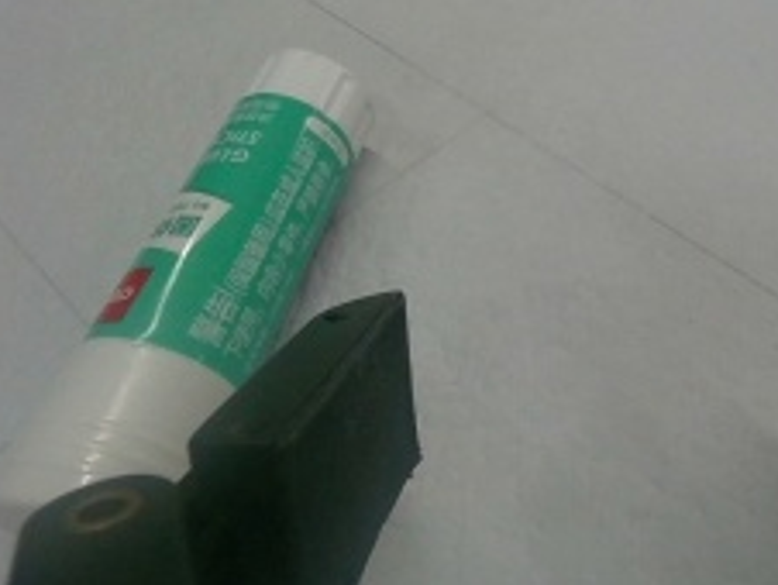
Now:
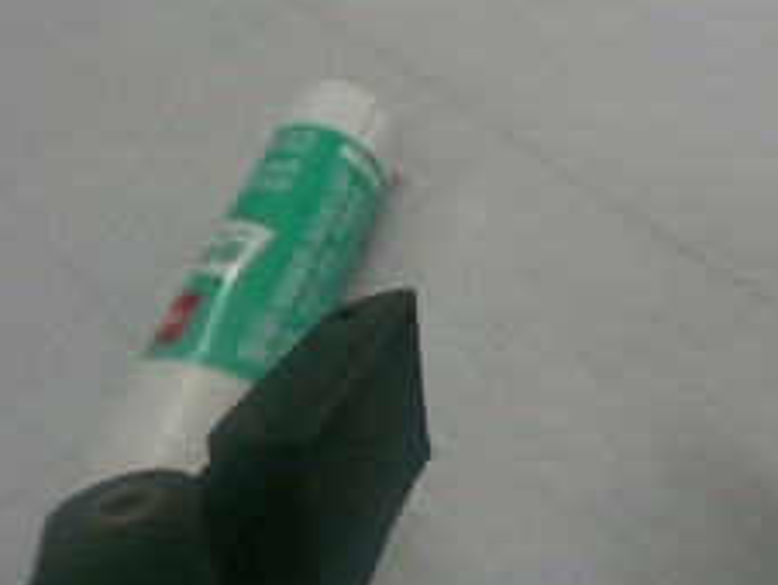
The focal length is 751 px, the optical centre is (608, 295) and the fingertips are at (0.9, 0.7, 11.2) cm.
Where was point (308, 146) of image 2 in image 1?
[270, 116]
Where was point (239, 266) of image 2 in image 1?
[193, 241]
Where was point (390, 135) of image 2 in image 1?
[360, 108]
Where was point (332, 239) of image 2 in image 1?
[294, 213]
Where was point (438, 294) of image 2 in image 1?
[410, 274]
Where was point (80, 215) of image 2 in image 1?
[30, 191]
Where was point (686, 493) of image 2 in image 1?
[670, 482]
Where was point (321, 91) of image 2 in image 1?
[286, 59]
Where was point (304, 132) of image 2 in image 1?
[267, 101]
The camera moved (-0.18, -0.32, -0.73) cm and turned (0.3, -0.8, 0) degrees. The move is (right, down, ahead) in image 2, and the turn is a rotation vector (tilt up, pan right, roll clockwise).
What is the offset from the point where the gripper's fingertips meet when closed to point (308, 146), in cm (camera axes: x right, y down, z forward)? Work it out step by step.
In image 1: (270, 116)
Lens distortion: small
Without the rotation = (270, 116) rotated by (-0.3, 0.8, 0) degrees = (283, 121)
Parallax in x = 283 - 308 = -25 px
Pixels from centre = 283 - 608 = -325 px
Depth = (focal length * move right - pixels from centre * move ahead) / parallax = (751 * (-0.18) - (-325) * (-0.73)) / (-25) = (-135.18 - 237.25) / (-25) = -372.43 / (-25) = 14.9 cm
Right of the camera = (x - centre x) * depth / focal length = (308 - 608) * 14.9 / 751 = -6.0 cm
Down from the camera = (y - centre y) * depth / focal length = (146 - 295) * 14.9 / 751 = -3.0 cm
Offset = (right, down, depth) - fingertips = (-6.0, -3.0, 14.9) - (0.9, 0.7, 11.2) = (-6.9, -3.7, 3.7) cm
Is that point where the fingertips would close? no
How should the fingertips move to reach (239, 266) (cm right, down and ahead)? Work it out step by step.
In image 1: (193, 241)
Lens distortion: small
Without the rotation = (193, 241) rotated by (-0.3, 0.8, 0) degrees = (207, 245)
Parallax in x = 207 - 239 = -32 px
Pixels from centre = 207 - 608 = -401 px
Depth = (focal length * move right - pixels from centre * move ahead) / parallax = (751 * (-0.18) - (-401) * (-0.73)) / (-32) = (-135.18 - 292.73) / (-32) = -427.91 / (-32) = 13.4 cm
Right of the camera = (x - centre x) * depth / focal length = (239 - 608) * 13.4 / 751 = -6.6 cm
Down from the camera = (y - centre y) * depth / focal length = (266 - 295) * 13.4 / 751 = -0.5 cm
Offset = (right, down, depth) - fingertips = (-6.6, -0.5, 13.4) - (0.9, 0.7, 11.2) = (-7.5, -1.2, 2.2) cm
Is that point where the fingertips would close? no
